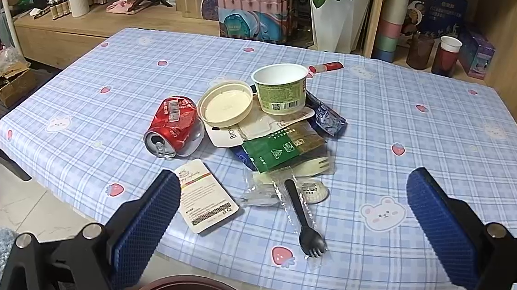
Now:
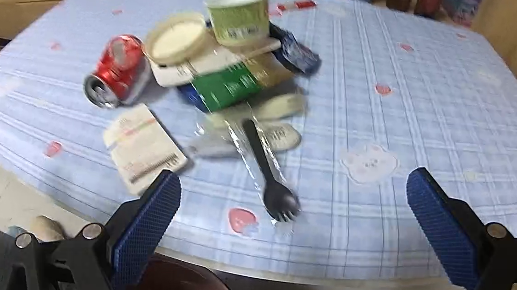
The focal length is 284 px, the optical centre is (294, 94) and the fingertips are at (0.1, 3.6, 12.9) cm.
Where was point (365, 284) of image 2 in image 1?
out of view
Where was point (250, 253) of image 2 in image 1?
[288, 280]
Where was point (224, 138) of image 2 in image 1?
[270, 193]
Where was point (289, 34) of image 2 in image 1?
[322, 105]
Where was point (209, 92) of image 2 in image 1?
[258, 156]
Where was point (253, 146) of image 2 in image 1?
[292, 199]
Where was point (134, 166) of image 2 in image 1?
[195, 211]
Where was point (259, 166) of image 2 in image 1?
[296, 215]
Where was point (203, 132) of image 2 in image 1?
[254, 188]
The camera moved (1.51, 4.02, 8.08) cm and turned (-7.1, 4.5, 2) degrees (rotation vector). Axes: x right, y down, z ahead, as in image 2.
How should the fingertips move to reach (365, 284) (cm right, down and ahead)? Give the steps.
Match in image 1: out of view, so can't triangulate
Depth: about 21.8 cm
Right of the camera: about 6.7 cm
Down from the camera: about 18.1 cm
Offset = (right, down, depth) - fingertips = (6.7, 18.1, 21.8) - (0.1, 3.6, 12.9) = (6.6, 14.5, 8.9) cm
Between the fingers? no
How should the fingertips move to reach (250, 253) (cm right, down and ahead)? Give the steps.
Match in image 1: (288, 280)
Lens distortion: too large to triangulate
Depth: about 22.4 cm
Right of the camera: about -4.0 cm
Down from the camera: about 14.3 cm
Offset = (right, down, depth) - fingertips = (-4.0, 14.3, 22.4) - (0.1, 3.6, 12.9) = (-4.1, 10.7, 9.5) cm
Between the fingers? no
